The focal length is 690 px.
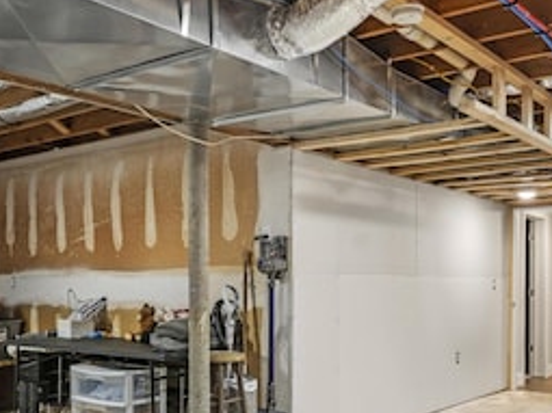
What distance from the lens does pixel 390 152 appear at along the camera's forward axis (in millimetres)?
5167

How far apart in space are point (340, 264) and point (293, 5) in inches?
113

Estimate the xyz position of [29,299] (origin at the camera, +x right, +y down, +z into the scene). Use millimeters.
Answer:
(-2487, 948, 6859)

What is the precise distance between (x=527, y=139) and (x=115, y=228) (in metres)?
3.50

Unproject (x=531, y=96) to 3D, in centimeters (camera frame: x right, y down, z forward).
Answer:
(156, -66, 429)

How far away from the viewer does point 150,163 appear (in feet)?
19.2

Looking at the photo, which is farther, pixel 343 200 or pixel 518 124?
pixel 343 200

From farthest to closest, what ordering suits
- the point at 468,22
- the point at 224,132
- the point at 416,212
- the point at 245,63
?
the point at 416,212, the point at 224,132, the point at 468,22, the point at 245,63

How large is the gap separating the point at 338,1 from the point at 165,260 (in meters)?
3.49

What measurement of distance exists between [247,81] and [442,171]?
11.0 ft

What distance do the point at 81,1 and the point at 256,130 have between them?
90.6 inches

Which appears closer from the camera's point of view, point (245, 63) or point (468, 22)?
point (245, 63)

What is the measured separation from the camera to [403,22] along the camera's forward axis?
117 inches

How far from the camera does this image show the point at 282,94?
3.29 meters

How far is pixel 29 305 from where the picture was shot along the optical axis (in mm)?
6845

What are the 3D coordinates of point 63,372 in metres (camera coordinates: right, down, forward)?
(-1.70, 1.34, 5.39)

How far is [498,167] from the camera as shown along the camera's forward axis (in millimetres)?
5811

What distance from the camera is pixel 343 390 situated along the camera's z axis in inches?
208

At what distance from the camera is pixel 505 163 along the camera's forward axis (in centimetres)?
561

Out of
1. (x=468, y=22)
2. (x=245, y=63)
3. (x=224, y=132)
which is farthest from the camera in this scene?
(x=224, y=132)

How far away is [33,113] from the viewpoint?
498 cm

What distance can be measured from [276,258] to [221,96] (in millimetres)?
1778

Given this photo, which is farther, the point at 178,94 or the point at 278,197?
the point at 278,197
